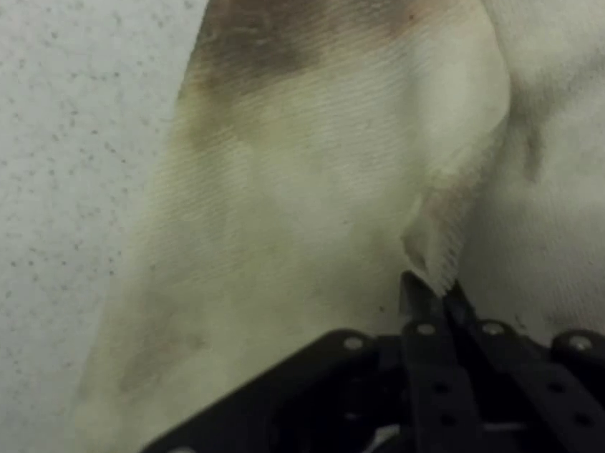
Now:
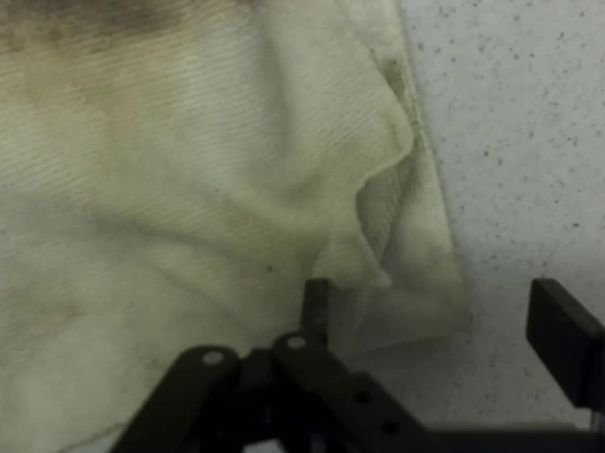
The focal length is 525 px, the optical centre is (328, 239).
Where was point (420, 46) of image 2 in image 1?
out of view
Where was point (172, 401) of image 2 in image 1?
on the gripper
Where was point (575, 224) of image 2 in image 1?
out of view
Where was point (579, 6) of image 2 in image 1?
out of view
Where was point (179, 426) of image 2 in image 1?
on the gripper
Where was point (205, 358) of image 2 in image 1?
on the gripper
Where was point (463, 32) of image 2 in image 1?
out of view
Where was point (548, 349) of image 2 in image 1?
on the gripper
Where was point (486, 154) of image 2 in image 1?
out of view
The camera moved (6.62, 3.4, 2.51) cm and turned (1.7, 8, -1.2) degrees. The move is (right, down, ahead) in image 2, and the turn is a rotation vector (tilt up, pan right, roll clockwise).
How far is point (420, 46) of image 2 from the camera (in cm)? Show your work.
Match in image 1: out of view, so can't triangulate
Depth by eye ≈ 17.4 cm
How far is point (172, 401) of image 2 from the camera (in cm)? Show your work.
Match in image 1: it moves with the camera, so can't triangulate
Depth by eye ≈ 10.1 cm
